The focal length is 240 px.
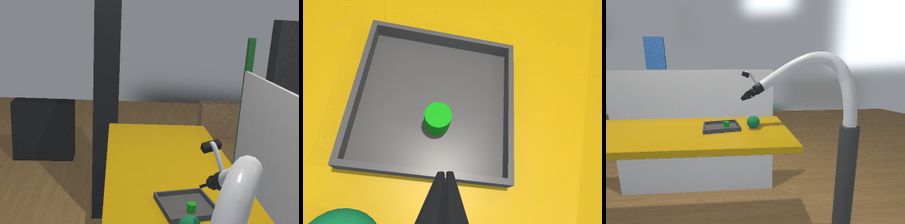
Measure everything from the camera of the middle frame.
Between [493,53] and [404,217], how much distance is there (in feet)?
0.751

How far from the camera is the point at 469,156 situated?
265 millimetres

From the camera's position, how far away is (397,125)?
0.884ft

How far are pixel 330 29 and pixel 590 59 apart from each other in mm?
364

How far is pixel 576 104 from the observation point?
0.316 meters

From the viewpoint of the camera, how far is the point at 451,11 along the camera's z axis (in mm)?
353

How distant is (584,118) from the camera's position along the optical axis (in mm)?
309

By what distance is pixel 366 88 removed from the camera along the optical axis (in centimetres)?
28.3

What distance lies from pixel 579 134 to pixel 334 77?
0.307m

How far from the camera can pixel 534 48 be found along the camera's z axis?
34.6 centimetres

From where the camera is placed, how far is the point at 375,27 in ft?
0.979

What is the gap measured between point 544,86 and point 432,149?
0.175 metres

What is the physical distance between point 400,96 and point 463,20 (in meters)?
0.153

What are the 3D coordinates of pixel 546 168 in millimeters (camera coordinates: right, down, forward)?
(110, 66, 274)

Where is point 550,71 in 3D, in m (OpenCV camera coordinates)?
(0.138, -0.057, 0.333)

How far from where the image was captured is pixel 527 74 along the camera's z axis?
0.326 meters

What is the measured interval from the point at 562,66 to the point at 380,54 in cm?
25.0

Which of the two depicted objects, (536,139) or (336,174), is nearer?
(336,174)

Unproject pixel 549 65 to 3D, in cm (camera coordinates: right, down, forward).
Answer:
(13.7, -6.6, 33.7)
